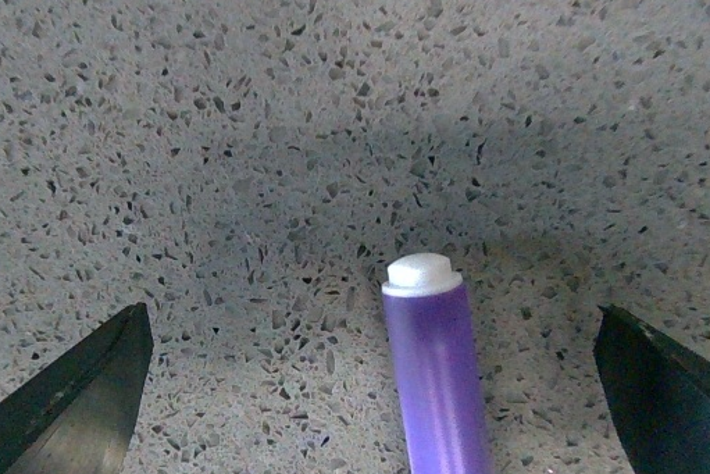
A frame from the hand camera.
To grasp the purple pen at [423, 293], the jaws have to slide right.
